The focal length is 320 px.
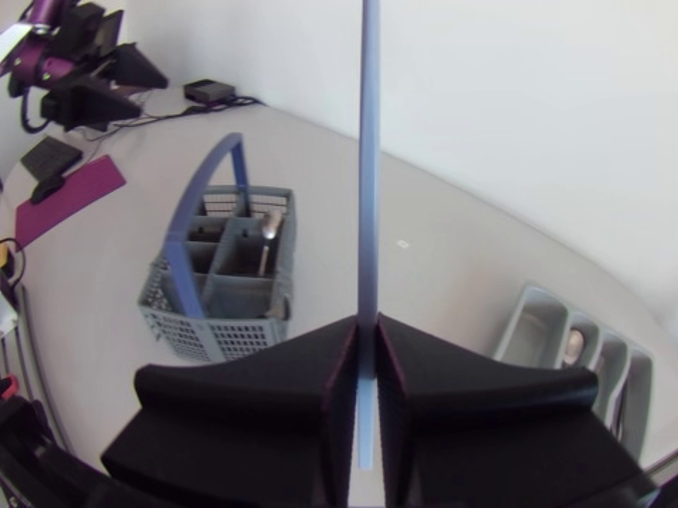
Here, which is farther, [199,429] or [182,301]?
[182,301]

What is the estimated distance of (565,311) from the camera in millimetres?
386

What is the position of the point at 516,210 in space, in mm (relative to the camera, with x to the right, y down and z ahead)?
(403, -96, 649)

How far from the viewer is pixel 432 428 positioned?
0.128 ft

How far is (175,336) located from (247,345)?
86mm

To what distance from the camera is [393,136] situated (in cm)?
77.5

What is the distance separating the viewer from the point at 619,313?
448 millimetres

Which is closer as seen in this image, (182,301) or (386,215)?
(182,301)

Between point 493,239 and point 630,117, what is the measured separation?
0.386m

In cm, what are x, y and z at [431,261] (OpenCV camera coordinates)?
(15.6, 1.4, 53.0)

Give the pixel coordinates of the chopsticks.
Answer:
[366,168]

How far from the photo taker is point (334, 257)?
52.1 centimetres

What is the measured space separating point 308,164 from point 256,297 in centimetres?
47.5

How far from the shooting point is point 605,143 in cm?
43.4

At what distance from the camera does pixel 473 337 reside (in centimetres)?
42.1

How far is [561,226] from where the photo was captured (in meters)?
0.587

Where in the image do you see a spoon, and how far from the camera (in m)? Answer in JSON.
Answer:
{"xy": [575, 343], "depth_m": 0.376}

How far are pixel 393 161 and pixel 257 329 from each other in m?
0.605
